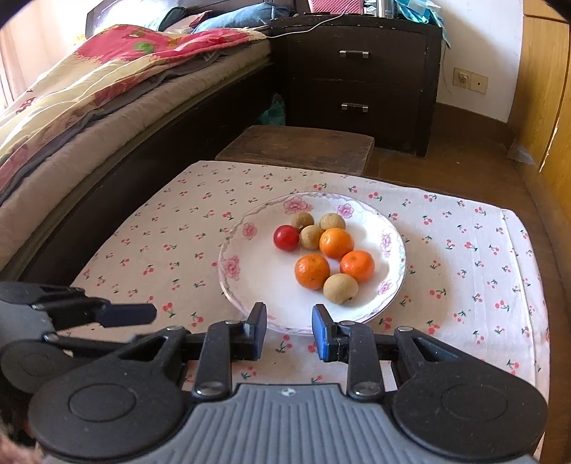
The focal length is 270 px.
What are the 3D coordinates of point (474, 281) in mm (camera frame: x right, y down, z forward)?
(206, 37, 238)

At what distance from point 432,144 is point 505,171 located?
0.35 m

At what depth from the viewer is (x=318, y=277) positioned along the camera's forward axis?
0.24 m

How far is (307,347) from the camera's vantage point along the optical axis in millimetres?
224

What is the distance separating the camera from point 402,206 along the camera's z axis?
13.11 inches

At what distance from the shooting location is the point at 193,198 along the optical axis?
393 mm

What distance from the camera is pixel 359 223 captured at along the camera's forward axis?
298 millimetres

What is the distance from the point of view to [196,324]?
0.25 m

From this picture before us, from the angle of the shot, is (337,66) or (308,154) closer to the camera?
(308,154)

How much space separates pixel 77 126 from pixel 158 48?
44.8cm

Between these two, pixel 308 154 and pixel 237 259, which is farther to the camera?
pixel 308 154

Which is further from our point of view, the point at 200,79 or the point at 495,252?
the point at 200,79

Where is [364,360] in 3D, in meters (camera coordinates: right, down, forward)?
(0.022, 0.032, 0.070)

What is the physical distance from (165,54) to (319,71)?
53.3cm

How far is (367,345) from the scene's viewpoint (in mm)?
78

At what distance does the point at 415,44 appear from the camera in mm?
559

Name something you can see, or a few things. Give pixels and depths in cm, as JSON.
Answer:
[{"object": "cherry-print cloth", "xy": [464, 257], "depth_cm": 26.2}, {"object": "wooden stool", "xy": [296, 146], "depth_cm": 46.7}, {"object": "bed", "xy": [89, 100], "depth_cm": 29.6}, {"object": "dark nightstand", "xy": [357, 82], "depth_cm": 73.3}, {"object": "white floral plate", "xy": [250, 278], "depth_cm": 26.8}]

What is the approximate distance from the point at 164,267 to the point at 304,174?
9.69 inches
